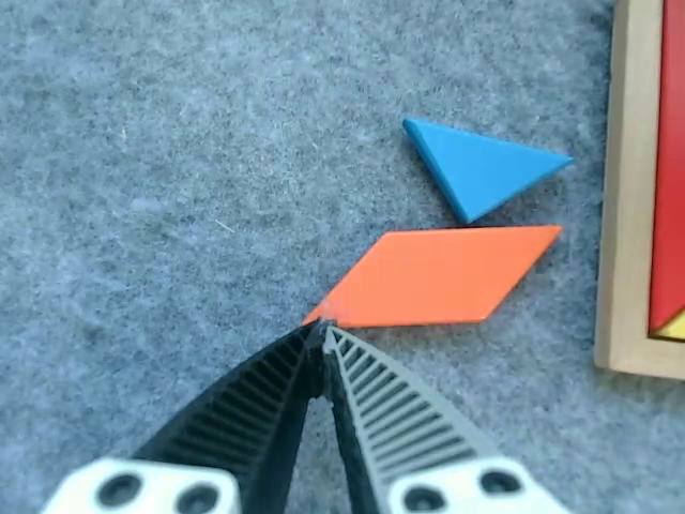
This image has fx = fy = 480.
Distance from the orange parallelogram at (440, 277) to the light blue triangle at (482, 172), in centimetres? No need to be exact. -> 3cm
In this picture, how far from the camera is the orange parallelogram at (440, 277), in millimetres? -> 127mm
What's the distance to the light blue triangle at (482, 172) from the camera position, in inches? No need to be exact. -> 5in
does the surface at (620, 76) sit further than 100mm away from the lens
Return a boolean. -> true
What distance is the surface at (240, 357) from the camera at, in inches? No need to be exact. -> 5in
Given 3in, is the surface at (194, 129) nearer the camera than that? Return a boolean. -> false
